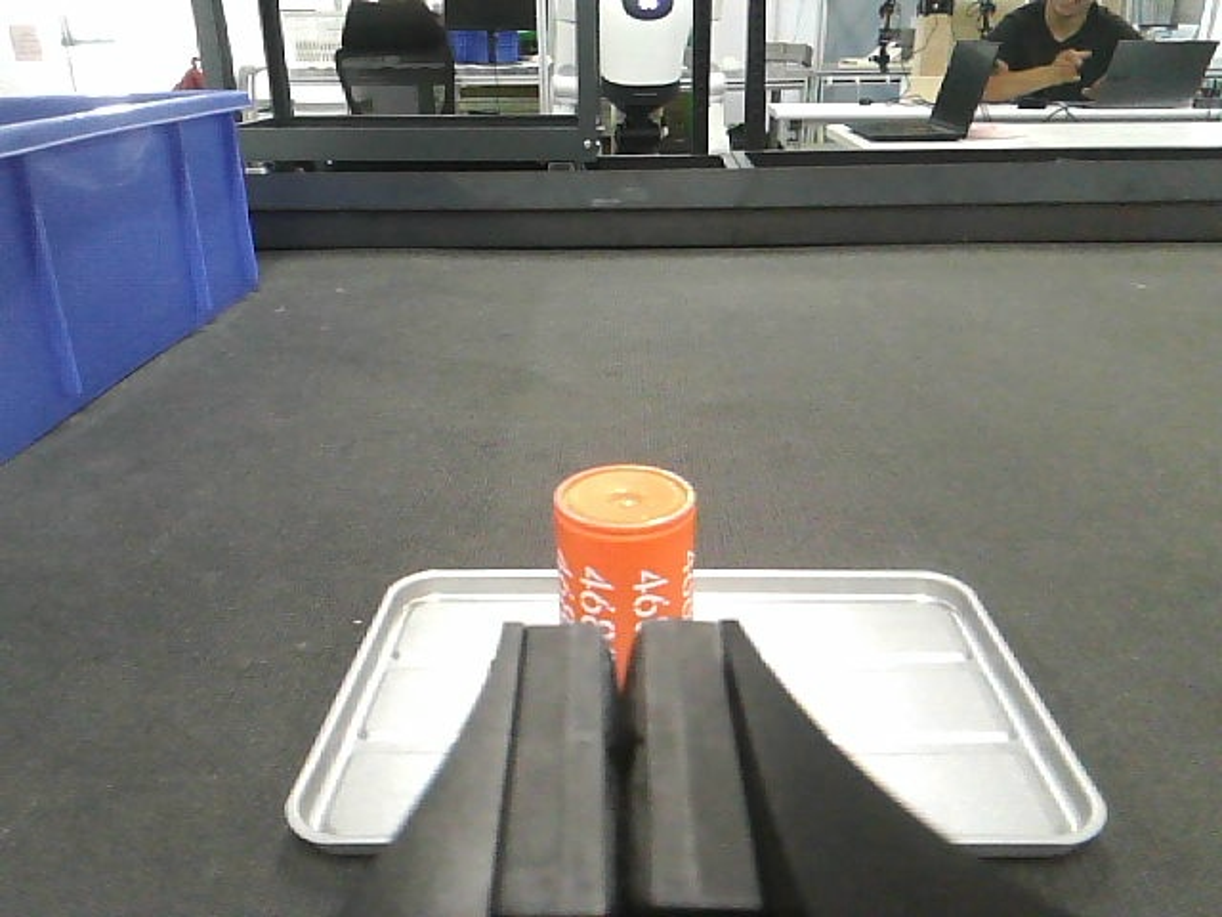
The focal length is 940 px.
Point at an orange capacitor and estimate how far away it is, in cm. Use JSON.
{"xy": [623, 554], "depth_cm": 28.5}
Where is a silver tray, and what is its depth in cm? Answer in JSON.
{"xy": [917, 671], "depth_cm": 34.6}
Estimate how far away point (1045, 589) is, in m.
0.396
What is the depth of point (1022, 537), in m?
0.435
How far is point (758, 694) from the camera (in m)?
0.092
